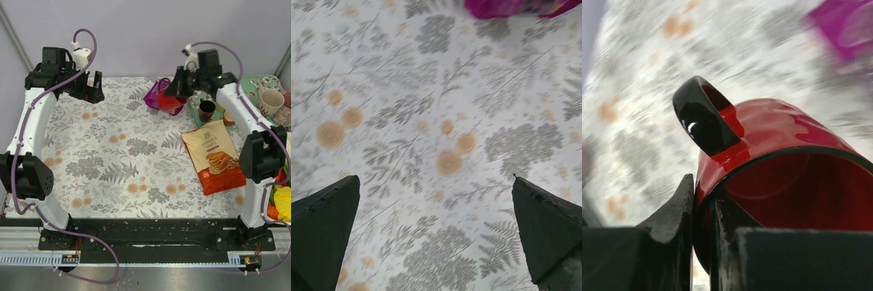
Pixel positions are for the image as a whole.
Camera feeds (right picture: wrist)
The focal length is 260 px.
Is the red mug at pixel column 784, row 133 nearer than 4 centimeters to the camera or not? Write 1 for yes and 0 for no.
0
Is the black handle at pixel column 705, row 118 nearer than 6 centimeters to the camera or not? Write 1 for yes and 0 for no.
0
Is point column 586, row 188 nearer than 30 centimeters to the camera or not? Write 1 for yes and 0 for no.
0
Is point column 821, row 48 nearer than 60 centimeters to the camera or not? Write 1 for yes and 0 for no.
1
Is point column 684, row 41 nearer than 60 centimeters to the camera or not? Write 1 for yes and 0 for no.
1
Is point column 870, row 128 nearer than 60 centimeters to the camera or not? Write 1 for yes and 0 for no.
1
